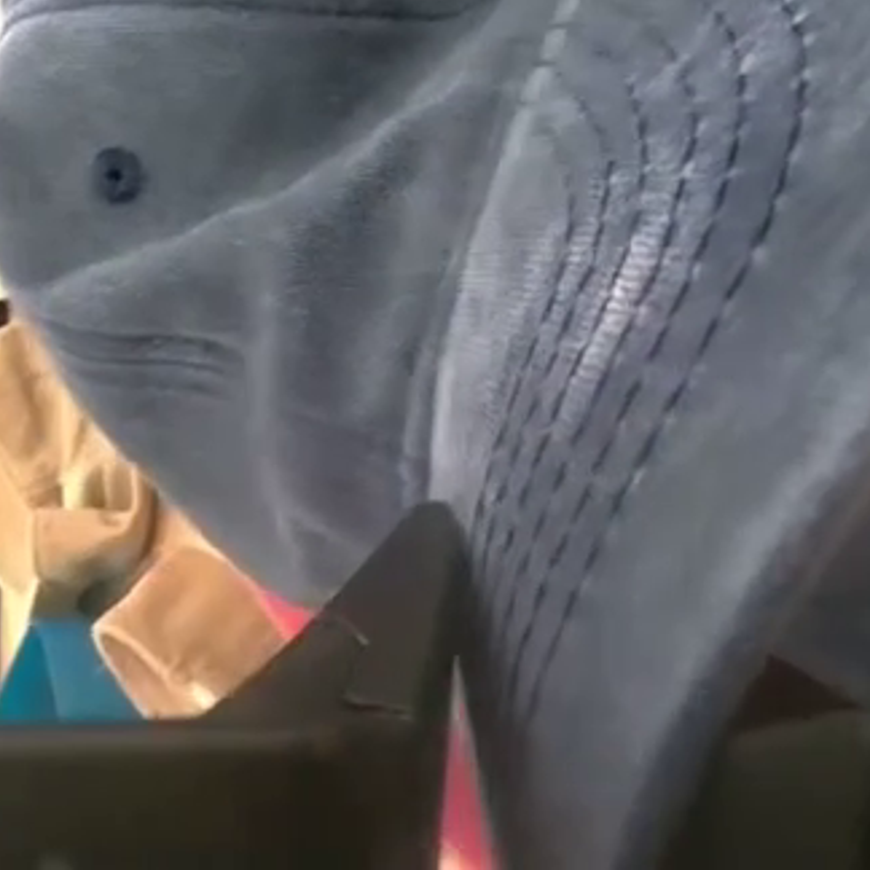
**Along the gripper frame's vertical axis, how far is the hat near column 621, row 224 from where the gripper points (meters)?**
Roughly 0.041 meters up.

**Tell me whether the hat near column 621, row 224 is left or right of the end effector.**
Right for the hat near column 621, row 224.

**what depth is the hat near column 621, row 224 at
Report lengths in meters.**
Depth: 0.087 meters.

